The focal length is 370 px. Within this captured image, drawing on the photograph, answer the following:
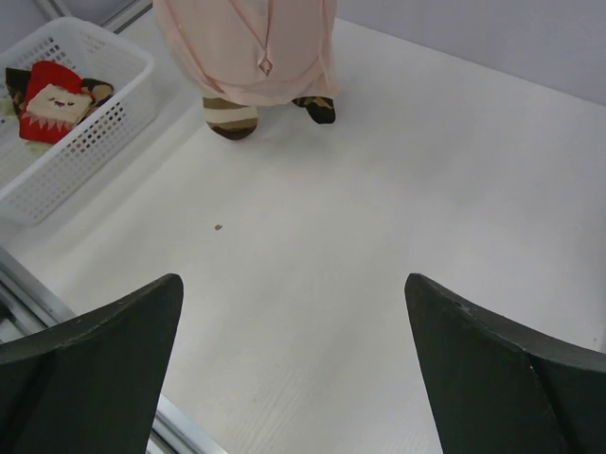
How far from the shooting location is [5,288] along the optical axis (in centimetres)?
52.6

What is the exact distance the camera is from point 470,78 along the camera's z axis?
2.019ft

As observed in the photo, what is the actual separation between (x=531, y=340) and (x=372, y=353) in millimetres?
373

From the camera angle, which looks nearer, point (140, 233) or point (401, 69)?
point (140, 233)

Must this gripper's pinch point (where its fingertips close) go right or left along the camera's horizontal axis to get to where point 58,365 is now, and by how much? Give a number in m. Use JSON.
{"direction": "left", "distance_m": 0.044}

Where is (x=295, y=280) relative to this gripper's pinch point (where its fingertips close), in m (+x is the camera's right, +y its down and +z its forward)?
(-0.005, 0.046, 0.337)

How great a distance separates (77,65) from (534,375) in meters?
0.85

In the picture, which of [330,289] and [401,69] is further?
[401,69]

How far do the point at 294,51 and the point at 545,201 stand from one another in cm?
38.9

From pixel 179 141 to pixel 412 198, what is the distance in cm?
38.8

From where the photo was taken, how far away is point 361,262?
48.8 cm

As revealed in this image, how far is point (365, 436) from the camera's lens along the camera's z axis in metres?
0.40

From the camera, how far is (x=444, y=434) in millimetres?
110

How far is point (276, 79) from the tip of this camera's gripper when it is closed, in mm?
307

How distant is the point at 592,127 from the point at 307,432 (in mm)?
586

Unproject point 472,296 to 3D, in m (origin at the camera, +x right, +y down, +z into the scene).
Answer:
(0.207, 0.081, 0.452)

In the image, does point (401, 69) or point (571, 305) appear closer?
point (571, 305)

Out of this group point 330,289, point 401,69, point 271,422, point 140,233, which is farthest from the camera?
point 401,69

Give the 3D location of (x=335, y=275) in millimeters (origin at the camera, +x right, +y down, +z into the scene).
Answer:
(43, 59, 483)

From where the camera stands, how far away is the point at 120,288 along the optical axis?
19.95 inches

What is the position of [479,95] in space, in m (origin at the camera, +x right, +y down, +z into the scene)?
(0.287, -0.220, 0.597)

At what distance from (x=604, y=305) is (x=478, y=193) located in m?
0.20

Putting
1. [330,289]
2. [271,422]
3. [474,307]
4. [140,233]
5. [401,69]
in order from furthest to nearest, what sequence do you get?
1. [401,69]
2. [140,233]
3. [330,289]
4. [271,422]
5. [474,307]

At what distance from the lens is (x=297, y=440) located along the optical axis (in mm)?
402

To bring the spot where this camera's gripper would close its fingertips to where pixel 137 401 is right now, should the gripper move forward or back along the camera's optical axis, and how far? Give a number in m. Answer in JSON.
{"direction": "back", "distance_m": 0.042}

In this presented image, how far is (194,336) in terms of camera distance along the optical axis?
466 millimetres

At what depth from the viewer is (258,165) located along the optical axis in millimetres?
580
